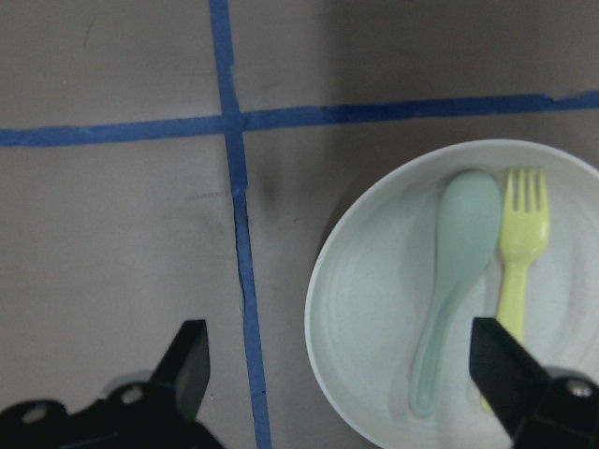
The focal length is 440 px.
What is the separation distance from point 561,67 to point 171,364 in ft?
0.812

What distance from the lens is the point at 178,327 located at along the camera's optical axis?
0.267 metres

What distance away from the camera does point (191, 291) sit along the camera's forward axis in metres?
0.261

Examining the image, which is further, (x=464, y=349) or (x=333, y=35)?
(x=464, y=349)

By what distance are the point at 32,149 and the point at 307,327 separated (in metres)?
0.179

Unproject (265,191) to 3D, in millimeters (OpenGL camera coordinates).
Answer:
(-24, 18, -249)

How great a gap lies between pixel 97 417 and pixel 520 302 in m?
0.232

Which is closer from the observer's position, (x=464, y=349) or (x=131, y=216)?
(x=131, y=216)

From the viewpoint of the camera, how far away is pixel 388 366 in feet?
0.917

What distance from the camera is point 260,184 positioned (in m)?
0.248

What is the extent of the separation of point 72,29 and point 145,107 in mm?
51

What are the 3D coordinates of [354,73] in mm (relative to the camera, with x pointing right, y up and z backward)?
(25, 80, -235)

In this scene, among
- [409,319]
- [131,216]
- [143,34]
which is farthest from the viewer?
[409,319]

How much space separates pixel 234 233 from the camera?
25.4 centimetres

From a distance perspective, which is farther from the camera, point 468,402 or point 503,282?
point 468,402

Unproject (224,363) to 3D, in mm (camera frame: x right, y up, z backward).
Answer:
(-52, -88, -274)

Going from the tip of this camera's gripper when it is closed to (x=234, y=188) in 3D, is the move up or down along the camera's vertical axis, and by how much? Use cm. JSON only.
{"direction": "up", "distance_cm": 5.8}

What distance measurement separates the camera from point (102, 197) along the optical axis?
0.245 metres

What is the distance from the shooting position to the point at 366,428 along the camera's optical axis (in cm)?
26.7

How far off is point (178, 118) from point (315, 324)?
14.0cm

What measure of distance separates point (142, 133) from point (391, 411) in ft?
0.757

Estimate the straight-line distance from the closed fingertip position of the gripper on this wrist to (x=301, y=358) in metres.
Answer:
0.127

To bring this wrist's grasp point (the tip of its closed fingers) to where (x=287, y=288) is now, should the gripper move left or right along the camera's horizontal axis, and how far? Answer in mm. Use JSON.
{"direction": "left", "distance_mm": 23}

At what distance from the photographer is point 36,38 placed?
22.3 cm

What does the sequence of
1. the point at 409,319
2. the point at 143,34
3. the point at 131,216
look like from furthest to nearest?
the point at 409,319 > the point at 131,216 > the point at 143,34

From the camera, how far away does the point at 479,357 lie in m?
0.137

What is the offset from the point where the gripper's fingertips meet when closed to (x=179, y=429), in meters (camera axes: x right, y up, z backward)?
(-0.035, 0.000, 0.078)
